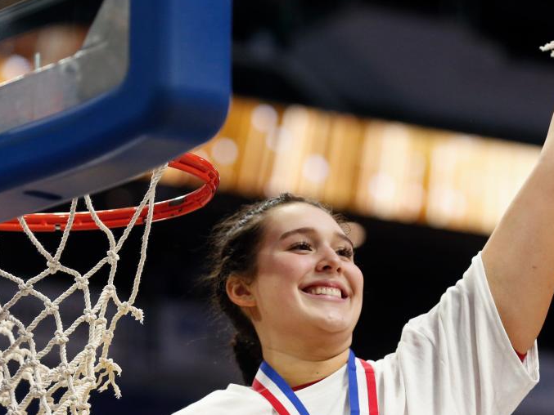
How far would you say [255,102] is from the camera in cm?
1826

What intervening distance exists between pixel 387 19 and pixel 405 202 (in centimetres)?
250

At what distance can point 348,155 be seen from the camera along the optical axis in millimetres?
18593

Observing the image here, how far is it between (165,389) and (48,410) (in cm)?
1500

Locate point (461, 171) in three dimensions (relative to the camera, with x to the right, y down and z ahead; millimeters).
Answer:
(1459, -282, 19372)

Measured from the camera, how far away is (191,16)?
2909 millimetres

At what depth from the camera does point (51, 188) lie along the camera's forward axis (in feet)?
10.3

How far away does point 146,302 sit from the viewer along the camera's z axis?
64.3 ft

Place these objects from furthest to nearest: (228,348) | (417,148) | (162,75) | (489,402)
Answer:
(417,148) → (228,348) → (489,402) → (162,75)

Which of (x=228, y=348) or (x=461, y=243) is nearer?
(x=228, y=348)

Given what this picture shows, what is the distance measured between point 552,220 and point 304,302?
652 millimetres

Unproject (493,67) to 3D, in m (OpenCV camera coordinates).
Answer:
(1.93, -1.25, 21.74)

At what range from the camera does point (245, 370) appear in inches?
215

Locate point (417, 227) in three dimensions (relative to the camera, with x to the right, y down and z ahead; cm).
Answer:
(112, 16, 1941)

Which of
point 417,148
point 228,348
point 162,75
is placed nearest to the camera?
point 162,75

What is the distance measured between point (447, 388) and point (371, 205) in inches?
572

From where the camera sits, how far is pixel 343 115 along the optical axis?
18.8m

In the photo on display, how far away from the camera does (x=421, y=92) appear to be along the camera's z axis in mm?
21437

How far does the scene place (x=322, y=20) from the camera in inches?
825

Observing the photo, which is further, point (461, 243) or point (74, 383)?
point (461, 243)

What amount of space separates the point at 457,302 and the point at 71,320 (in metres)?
13.3

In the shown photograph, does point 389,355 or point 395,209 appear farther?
point 395,209

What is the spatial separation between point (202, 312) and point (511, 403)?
592 inches
